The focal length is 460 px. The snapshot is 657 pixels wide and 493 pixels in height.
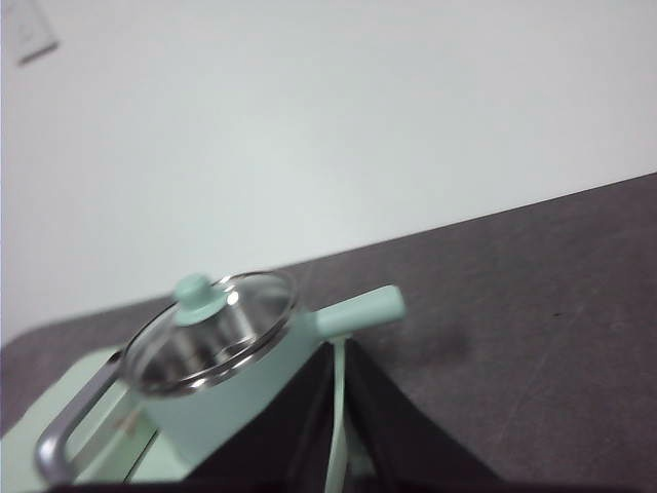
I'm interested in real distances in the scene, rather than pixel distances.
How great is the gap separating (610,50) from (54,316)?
1.136 m

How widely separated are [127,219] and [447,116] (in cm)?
60.7

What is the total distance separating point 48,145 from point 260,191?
40.1cm

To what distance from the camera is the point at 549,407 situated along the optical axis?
0.383 metres

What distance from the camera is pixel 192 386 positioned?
330mm

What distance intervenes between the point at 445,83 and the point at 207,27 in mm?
370

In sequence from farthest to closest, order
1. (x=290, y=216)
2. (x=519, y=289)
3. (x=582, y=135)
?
(x=290, y=216) > (x=582, y=135) > (x=519, y=289)

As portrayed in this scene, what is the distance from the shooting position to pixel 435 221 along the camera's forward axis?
2.538ft

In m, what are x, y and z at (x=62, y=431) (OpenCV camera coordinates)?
(-0.213, 0.145, 0.360)

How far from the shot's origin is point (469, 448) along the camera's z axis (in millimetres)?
373

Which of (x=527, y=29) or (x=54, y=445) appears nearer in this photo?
(x=54, y=445)

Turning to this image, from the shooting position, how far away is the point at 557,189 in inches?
28.23

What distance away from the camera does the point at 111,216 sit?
0.883m

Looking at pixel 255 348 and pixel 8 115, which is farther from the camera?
pixel 8 115

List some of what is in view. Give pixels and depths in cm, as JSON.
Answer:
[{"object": "steamer", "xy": [241, 394], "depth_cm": 33.8}]

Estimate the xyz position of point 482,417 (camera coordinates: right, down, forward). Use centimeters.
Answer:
(12.4, 14.7, 39.6)

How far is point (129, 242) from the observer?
900 millimetres

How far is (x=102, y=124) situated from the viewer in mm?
810
